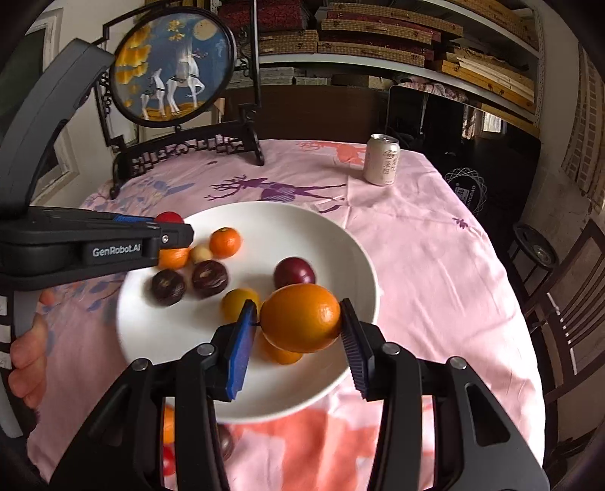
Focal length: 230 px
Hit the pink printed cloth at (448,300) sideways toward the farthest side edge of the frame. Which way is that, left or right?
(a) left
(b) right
a
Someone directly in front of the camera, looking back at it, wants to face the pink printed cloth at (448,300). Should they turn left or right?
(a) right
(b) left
b
